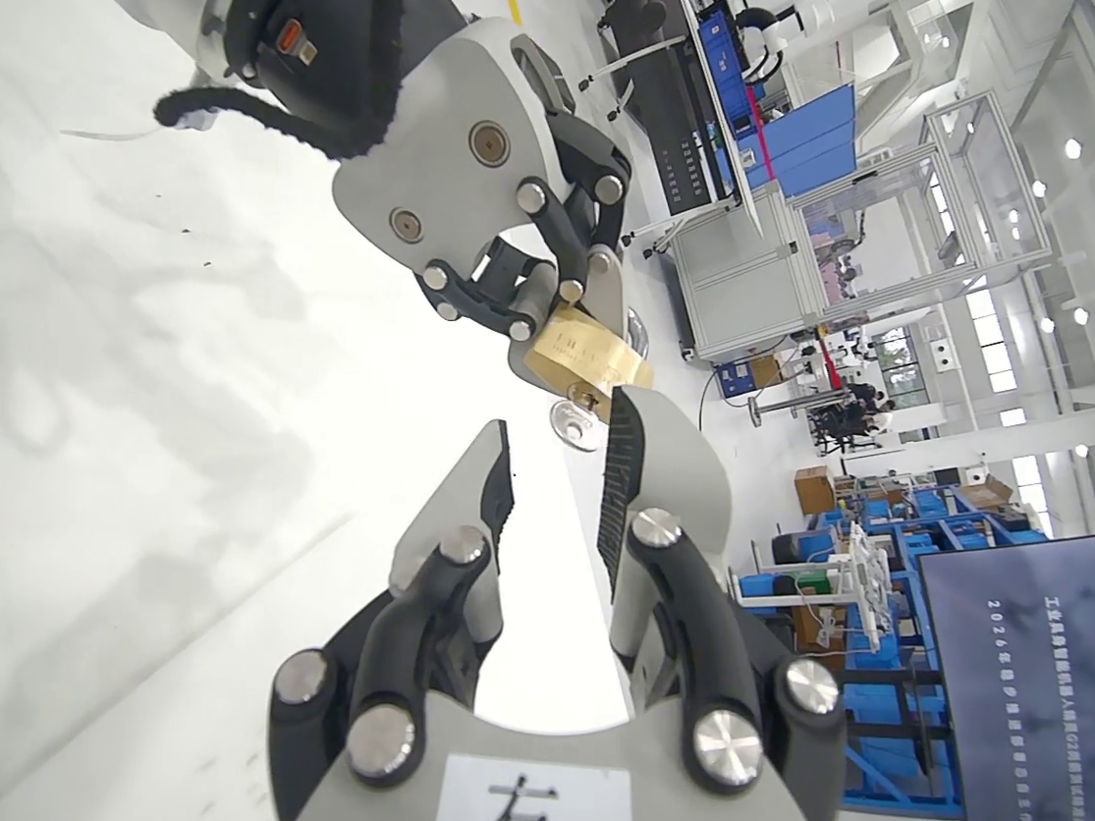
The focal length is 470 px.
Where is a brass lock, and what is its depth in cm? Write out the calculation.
Pixel: (584, 350)
Edges: (569, 398), (614, 333)
Size in pixels = √((614 - 569)² + (398 - 333)²) = 79 px
Physical size ≈ 2.8 cm
Distance from the camera = focal length × physical size / size in pixels = 470 × 2.8 / 79 = 16.7 cm
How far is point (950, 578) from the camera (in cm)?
166.7
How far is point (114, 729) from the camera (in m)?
0.208
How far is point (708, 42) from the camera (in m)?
2.572
